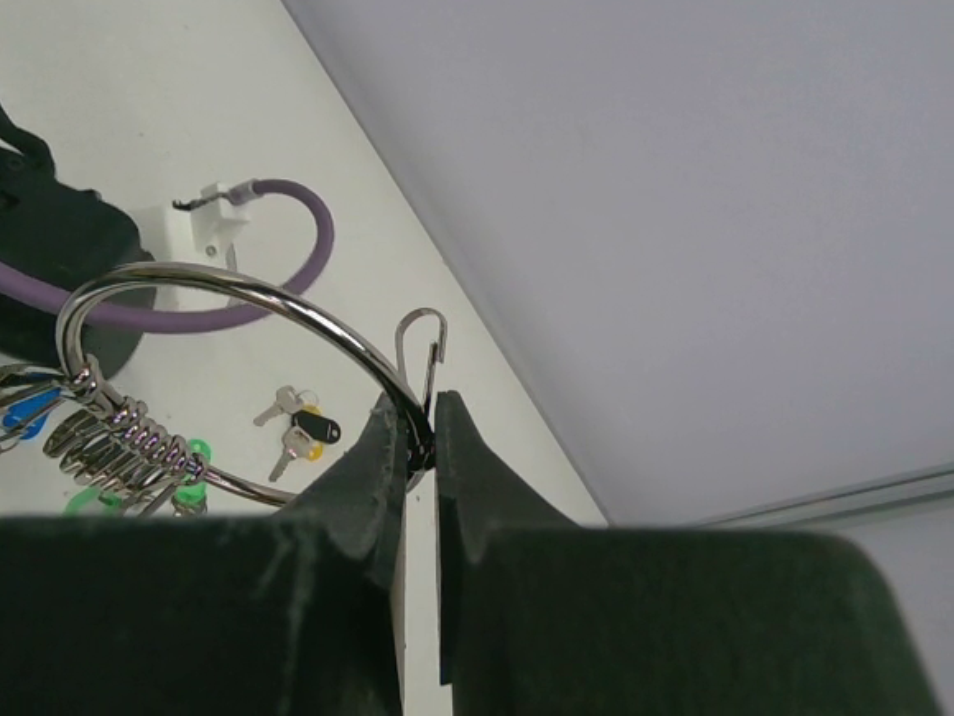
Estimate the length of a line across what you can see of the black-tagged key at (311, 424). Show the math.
Physical size ≈ 4.8 cm
Edge pixels: (291, 417), (340, 436)
Size in pixels = √((340 - 291)² + (436 - 417)²) = 53 px
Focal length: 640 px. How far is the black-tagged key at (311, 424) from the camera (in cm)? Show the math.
Depth = focal length · physical size / size in pixels = 640 · 4.8 / 53 = 58.0 cm
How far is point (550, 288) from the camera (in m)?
0.79
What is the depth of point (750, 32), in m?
0.59
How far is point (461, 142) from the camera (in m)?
0.77
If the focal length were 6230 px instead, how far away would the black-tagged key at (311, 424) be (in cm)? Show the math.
Depth = focal length · physical size / size in pixels = 6230 · 4.8 / 53 = 564.2 cm
